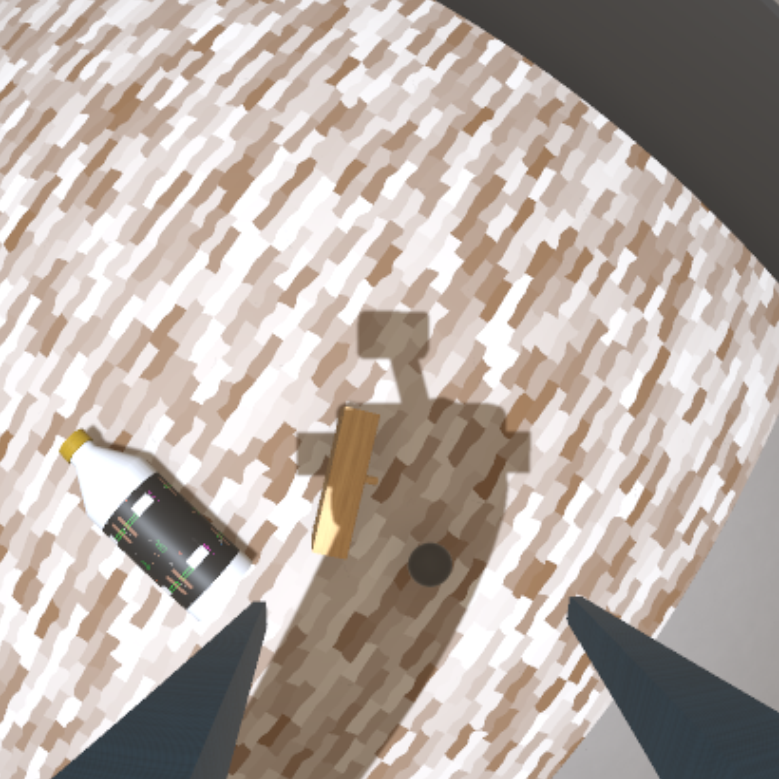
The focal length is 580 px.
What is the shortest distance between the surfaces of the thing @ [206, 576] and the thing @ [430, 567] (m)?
0.14

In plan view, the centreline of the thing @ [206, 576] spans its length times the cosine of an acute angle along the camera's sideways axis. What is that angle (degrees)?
43

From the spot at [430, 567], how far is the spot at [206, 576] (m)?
0.19

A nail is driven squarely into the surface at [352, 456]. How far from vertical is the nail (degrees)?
0

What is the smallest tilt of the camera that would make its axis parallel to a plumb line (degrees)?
9

